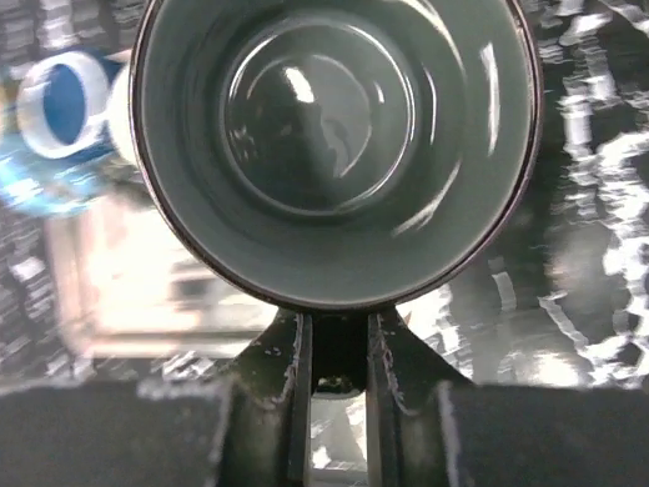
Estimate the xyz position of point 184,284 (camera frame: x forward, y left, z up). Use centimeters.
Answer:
(41.5, 11.7, -3.4)

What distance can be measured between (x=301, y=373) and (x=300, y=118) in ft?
0.240

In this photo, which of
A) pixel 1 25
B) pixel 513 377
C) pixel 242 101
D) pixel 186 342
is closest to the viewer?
pixel 242 101

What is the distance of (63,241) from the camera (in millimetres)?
463

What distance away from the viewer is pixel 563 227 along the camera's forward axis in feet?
0.973

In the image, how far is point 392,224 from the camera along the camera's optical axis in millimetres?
127

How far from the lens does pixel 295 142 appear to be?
0.133m

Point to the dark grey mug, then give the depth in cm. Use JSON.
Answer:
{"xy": [337, 113], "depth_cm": 13.0}

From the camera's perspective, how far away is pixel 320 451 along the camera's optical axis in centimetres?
37.7

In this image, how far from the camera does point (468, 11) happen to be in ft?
0.336

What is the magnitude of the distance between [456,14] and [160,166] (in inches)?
2.82

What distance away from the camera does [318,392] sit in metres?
0.119

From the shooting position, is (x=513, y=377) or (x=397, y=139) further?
(x=513, y=377)

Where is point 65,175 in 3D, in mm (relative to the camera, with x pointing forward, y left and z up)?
(397, 206, 54)

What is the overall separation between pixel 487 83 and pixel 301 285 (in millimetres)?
63

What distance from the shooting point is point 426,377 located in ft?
0.254

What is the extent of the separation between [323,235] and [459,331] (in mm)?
226

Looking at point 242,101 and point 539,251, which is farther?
point 539,251
